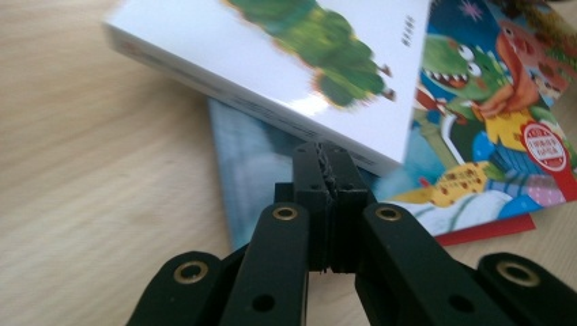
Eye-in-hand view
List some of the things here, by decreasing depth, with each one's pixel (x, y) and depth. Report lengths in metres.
1. colorful dinosaur book: [486, 148]; 0.162 m
2. colorful dinosaur book: [344, 74]; 0.131 m
3. light blue book: [253, 155]; 0.121 m

